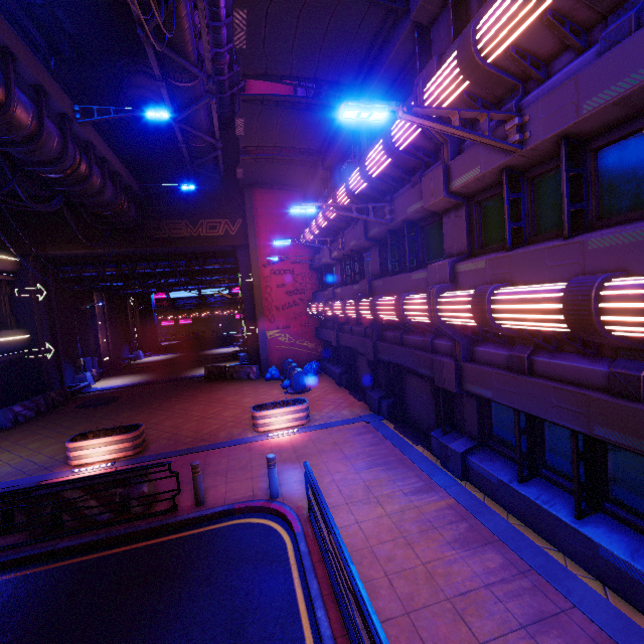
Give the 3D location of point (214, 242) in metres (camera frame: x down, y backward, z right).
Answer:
(-5.51, -22.19, -7.38)

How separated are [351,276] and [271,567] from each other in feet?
40.3

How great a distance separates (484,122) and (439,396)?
274 inches

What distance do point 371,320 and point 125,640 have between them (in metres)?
10.4

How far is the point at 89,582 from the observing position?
617 centimetres

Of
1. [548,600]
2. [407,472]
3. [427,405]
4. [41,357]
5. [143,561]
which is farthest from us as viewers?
[41,357]

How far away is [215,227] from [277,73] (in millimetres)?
12844

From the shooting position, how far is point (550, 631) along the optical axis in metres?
4.41

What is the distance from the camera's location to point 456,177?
7.28 m

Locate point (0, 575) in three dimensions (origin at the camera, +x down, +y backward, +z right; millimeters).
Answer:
(5142, -6543, -6533)

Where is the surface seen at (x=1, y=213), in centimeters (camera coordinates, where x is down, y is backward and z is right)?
(-651, -1939, -1930)

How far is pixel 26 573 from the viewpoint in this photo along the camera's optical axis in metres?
6.54

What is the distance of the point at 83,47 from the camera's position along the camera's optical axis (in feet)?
55.1

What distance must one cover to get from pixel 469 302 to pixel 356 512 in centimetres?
520

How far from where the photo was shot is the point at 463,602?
4.93 meters

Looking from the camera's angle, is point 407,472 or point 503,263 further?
point 407,472

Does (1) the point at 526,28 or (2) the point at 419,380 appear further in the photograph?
(2) the point at 419,380

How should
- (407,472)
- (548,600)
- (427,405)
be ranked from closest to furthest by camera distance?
1. (548,600)
2. (407,472)
3. (427,405)

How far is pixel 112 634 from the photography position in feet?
16.7

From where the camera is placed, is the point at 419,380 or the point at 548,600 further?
the point at 419,380

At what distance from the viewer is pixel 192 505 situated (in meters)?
8.00

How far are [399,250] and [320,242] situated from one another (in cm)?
919

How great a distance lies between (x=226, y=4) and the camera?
14633 millimetres
